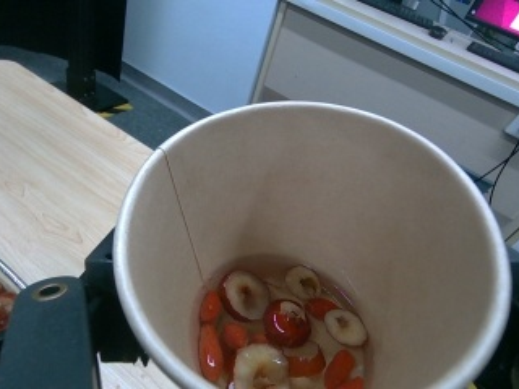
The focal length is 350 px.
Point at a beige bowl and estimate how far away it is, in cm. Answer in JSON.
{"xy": [304, 182], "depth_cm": 12.0}
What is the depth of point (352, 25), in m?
1.249
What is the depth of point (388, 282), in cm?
10.7
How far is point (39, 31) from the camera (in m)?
1.521
